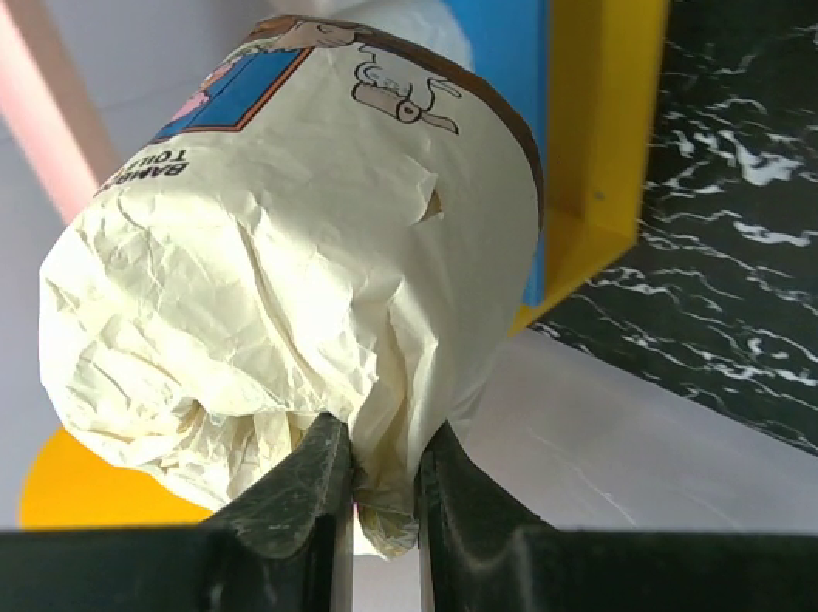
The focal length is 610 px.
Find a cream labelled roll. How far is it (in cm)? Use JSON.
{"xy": [300, 260], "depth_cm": 11.0}
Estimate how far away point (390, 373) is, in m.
0.113
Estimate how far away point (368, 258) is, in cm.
11.1
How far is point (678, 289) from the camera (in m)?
0.555
